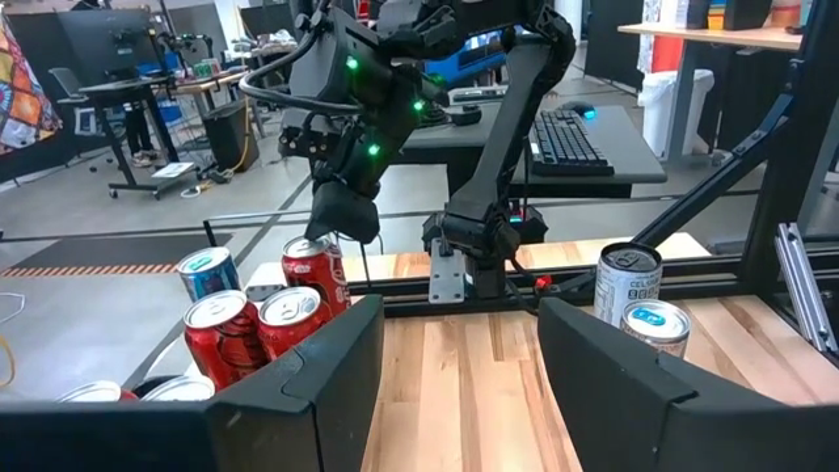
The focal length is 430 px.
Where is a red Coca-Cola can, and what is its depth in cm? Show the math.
Pixel: (312, 266)
Edges: (287, 283), (342, 272)
Size in pixels = sqrt((342 - 287)^2 + (283 - 272)^2) = 56 px
Real size ≈ 6.0 cm
Distance from the camera = focal length * real size / size in pixels = 430 * 6.0 / 56 = 46.1 cm
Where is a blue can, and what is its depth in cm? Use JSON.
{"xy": [207, 273], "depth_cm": 43.0}
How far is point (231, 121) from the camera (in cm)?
403.3
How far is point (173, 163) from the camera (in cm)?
419.1
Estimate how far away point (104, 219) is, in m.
3.435
